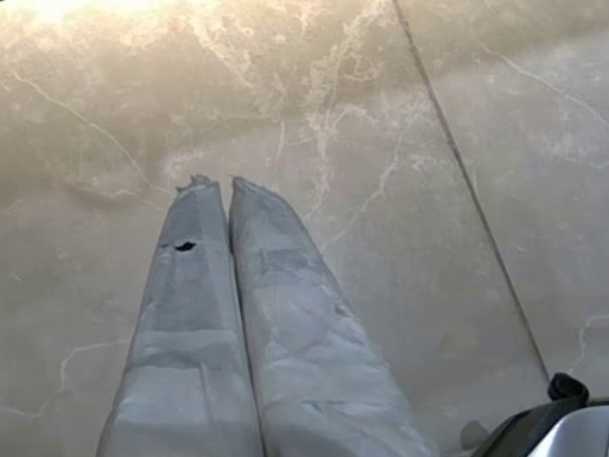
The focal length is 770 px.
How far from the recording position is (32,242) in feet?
2.16

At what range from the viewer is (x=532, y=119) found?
77.6cm

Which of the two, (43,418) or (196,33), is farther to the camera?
(196,33)

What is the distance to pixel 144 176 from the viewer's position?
2.277 feet

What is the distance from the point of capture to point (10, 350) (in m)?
0.62

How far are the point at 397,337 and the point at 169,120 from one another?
0.28 m

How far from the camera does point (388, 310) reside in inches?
27.68

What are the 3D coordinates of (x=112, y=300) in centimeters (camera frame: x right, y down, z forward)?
(-17.1, 6.4, 65.8)

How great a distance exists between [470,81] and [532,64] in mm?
63

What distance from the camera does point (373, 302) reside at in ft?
2.31

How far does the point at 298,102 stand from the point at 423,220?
158 millimetres

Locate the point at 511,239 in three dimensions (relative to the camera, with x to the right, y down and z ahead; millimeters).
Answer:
(180, 11, 741)

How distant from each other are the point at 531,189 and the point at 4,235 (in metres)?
0.48

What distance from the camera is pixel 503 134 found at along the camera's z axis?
0.77m

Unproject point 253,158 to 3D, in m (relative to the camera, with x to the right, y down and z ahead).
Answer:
(-0.051, -0.064, 0.719)

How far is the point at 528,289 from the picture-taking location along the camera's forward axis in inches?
28.81

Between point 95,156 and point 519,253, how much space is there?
0.39 meters

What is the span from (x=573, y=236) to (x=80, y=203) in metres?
0.45

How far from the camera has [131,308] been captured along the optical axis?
661mm
